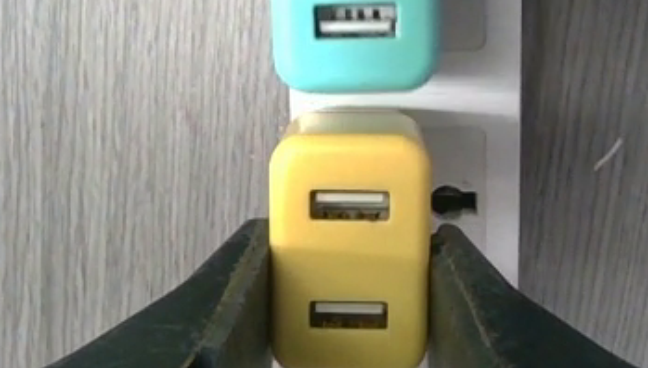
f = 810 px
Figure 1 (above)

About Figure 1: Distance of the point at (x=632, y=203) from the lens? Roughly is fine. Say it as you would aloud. twenty centimetres
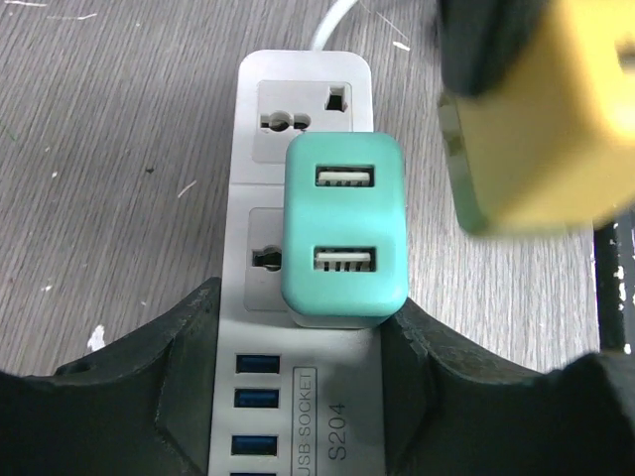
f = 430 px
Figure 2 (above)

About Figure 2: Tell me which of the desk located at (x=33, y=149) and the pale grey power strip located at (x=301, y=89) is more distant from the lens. the desk
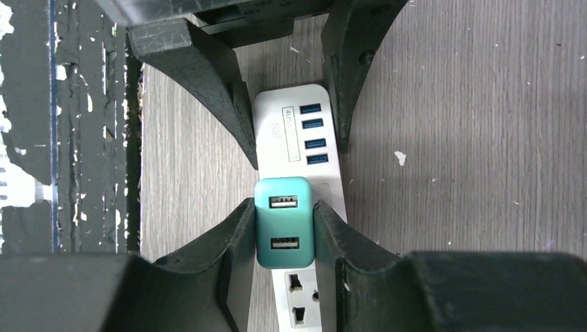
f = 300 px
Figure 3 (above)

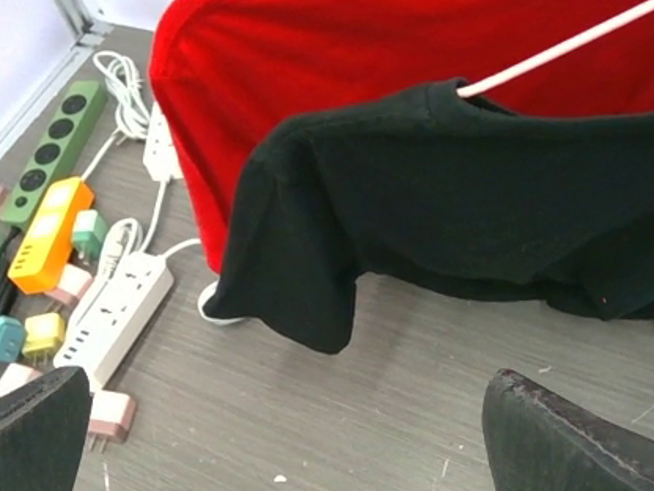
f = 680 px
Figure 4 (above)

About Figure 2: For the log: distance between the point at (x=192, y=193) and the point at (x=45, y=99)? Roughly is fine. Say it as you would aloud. seven centimetres
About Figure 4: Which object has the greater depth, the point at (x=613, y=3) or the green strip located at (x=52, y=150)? the green strip located at (x=52, y=150)
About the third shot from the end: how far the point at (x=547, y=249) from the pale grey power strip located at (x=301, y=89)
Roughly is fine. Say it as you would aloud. thirteen centimetres
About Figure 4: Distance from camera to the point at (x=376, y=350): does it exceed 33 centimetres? yes
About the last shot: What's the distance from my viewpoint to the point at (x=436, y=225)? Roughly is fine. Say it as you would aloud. forty-two centimetres
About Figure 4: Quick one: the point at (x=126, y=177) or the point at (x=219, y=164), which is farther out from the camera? the point at (x=126, y=177)
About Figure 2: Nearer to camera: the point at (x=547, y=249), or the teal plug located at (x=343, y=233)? the teal plug located at (x=343, y=233)
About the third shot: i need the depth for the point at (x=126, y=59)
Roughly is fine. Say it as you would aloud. twenty-three centimetres
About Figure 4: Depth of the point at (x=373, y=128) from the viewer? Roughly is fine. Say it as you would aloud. thirty-three centimetres
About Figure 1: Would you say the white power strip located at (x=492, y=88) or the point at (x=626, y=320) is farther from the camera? the point at (x=626, y=320)
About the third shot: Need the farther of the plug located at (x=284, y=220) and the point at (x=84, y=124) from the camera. the point at (x=84, y=124)
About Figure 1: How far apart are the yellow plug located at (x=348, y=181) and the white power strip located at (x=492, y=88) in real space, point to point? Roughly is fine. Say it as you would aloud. five centimetres
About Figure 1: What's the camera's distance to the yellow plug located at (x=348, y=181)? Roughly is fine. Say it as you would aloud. thirteen centimetres
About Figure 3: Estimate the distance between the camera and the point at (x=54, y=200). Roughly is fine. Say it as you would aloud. twenty-three centimetres
